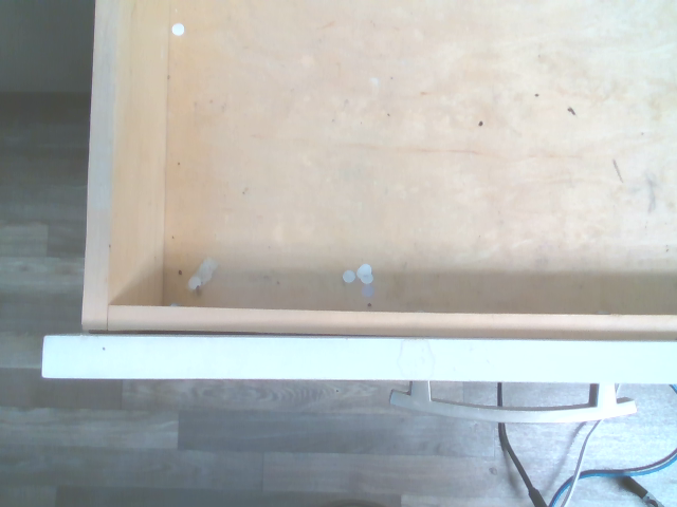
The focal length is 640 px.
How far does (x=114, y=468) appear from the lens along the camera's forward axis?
3.654ft

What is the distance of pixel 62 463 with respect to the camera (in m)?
1.12

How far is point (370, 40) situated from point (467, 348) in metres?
0.22

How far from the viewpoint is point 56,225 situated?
1.13m

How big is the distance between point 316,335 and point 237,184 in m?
0.14

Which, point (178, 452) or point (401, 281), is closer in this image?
point (401, 281)

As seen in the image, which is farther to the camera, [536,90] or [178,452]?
[178,452]

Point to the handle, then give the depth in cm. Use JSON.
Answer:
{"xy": [514, 412], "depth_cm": 35.4}

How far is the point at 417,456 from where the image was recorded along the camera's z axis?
1101 millimetres

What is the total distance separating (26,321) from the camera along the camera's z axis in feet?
3.71

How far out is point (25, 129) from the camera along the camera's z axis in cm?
113.3

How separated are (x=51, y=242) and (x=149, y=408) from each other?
1.107 feet

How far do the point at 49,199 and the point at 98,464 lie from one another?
46.9 cm

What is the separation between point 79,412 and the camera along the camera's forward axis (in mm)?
1121

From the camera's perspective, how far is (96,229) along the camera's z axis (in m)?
0.32

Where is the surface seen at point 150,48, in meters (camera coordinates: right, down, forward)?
(-0.112, -0.118, 0.382)

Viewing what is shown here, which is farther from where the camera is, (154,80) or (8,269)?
(8,269)

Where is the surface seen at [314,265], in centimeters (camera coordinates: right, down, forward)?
(-1.6, 1.1, 40.7)
